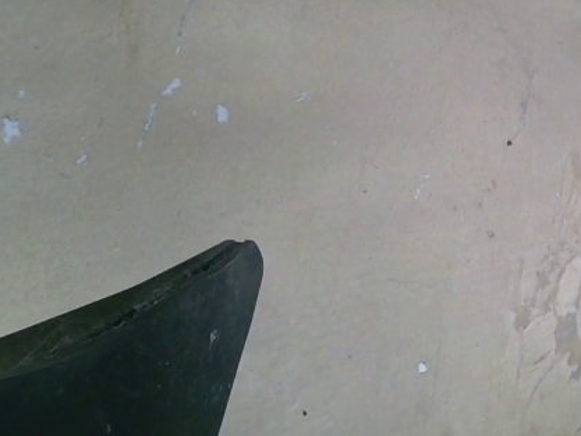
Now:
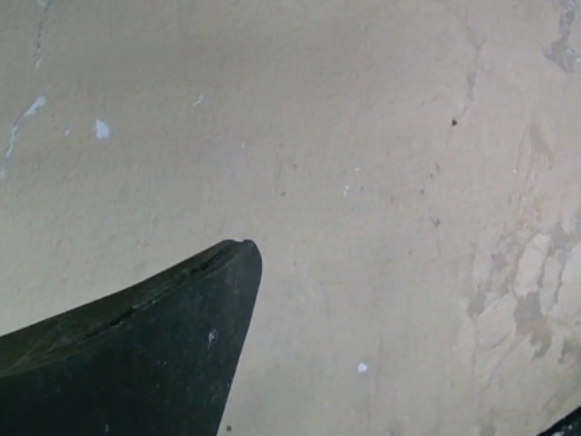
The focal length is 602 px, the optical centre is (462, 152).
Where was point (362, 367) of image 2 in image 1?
[422, 367]
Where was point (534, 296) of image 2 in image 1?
[572, 316]
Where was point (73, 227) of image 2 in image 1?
[191, 200]
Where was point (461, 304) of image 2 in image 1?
[509, 316]
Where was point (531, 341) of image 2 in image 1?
[568, 362]
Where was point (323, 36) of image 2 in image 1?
[406, 52]
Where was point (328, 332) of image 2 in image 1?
[395, 328]
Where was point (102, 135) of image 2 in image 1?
[222, 119]
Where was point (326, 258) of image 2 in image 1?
[397, 257]
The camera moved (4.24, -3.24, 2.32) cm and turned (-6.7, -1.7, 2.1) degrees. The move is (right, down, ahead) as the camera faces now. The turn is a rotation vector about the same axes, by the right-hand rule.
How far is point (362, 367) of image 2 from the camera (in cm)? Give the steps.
In image 1: (422, 367)
Lens distortion: small
Without the rotation = (422, 367) rotated by (6.7, 1.7, -2.1) degrees = (447, 291)
Disparity in x = 447 - 362 = 85 px
Pixels from centre = 447 - 462 = -15 px
Depth = (focal length * move right - pixels from centre * move ahead) / disparity = (602 * 4.24 - (-15) * 2.32) / 85 = (2552.48 - (-34.8)) / 85 = 2587.28 / 85 = 30.4 cm
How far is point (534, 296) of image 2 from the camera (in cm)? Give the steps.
In image 1: (572, 316)
Lens distortion: small
Without the rotation = (572, 316) rotated by (6.7, 1.7, -2.1) degrees = (592, 239)
Disparity in x = 592 - 534 = 58 px
Pixels from centre = 592 - 462 = 130 px
Depth = (focal length * move right - pixels from centre * move ahead) / disparity = (602 * 4.24 - 130 * 2.32) / 58 = (2552.48 - 301.6) / 58 = 2250.88 / 58 = 38.8 cm
